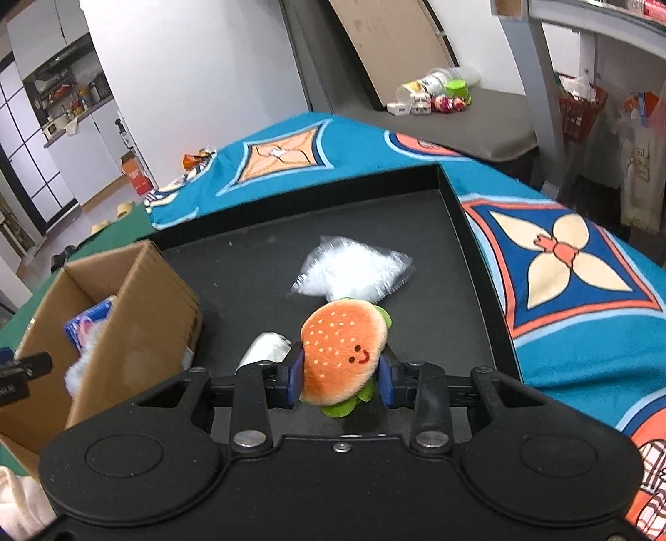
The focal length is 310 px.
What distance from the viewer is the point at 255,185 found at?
16.93 inches

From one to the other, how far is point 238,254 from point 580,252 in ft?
1.110

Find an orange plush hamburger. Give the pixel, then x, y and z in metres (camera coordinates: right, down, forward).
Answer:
(342, 348), at (0.000, 0.031, 0.126)

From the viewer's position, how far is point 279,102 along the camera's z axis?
4.659ft

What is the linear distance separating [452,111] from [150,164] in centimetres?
137.5

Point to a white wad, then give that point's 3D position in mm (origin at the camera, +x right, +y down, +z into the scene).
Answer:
[267, 350], at (-47, 48, 185)

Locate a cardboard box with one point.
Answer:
(137, 308)

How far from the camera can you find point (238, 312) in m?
0.265

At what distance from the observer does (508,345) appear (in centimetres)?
16.2

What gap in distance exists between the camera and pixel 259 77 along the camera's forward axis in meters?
1.287

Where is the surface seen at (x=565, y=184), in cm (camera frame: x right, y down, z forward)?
(47.2, -18.9, 51.2)

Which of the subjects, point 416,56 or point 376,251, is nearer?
point 376,251

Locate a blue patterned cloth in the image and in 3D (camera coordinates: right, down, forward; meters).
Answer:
(562, 250), at (0.194, -0.020, 0.223)

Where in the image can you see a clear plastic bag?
[354,275]

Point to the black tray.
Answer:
[250, 266]

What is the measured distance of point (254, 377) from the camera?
8.6 centimetres

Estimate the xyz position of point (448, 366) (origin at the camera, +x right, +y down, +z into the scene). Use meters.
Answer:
(0.070, 0.061, 0.191)

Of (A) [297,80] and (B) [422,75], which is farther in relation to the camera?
(A) [297,80]

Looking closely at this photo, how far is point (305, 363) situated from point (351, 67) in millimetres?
713

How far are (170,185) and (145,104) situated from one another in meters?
0.988

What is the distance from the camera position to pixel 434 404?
0.230ft

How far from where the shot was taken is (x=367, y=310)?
0.135 meters

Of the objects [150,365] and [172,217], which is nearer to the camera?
[150,365]
